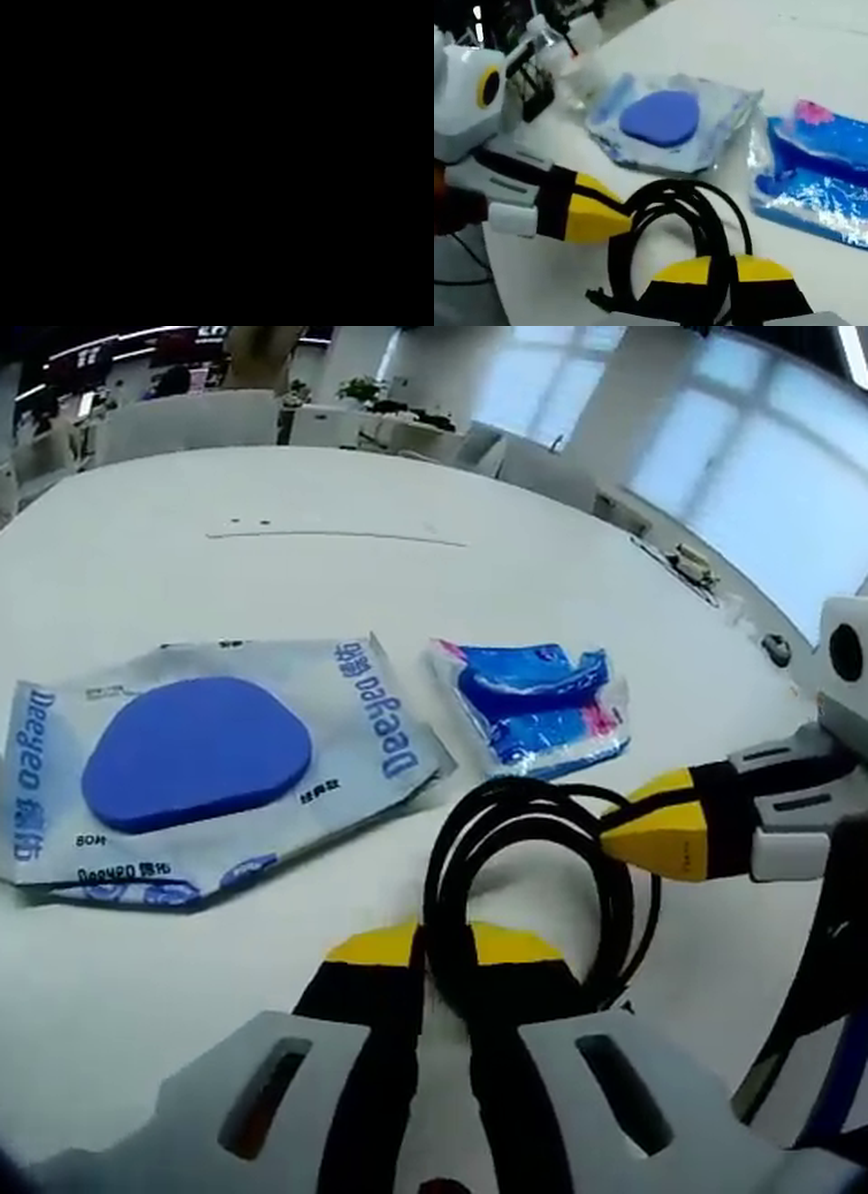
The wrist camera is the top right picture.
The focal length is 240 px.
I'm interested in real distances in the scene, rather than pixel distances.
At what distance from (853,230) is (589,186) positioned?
0.183 metres

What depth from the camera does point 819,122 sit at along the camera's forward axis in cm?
16.0

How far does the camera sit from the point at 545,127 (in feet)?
1.462

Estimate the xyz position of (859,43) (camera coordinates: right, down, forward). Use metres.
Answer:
(0.259, -0.157, 0.200)

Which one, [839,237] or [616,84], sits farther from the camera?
[616,84]

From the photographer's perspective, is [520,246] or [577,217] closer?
[577,217]

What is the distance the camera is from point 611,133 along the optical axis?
0.290 m

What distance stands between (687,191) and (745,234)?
4.7cm

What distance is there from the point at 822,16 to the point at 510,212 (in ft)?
1.536

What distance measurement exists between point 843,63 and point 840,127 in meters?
0.110

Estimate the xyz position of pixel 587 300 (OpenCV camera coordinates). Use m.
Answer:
(-0.059, 0.112, 0.176)

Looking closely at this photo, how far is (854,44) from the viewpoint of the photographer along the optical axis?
7.97 inches

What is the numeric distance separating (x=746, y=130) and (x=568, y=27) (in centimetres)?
67.0

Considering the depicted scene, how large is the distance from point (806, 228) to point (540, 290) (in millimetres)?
243

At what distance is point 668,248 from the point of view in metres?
0.173

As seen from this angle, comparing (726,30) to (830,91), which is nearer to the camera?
(830,91)

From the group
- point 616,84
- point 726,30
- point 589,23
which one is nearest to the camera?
point 616,84

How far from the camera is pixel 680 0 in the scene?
0.687 metres

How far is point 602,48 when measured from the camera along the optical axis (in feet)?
2.110

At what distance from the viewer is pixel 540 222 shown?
13.1cm

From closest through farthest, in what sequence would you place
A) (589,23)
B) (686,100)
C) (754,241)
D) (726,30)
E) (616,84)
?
(754,241) → (686,100) → (616,84) → (726,30) → (589,23)

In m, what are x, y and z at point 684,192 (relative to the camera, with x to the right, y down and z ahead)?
(0.022, 0.020, 0.163)

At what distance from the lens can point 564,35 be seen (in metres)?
0.625
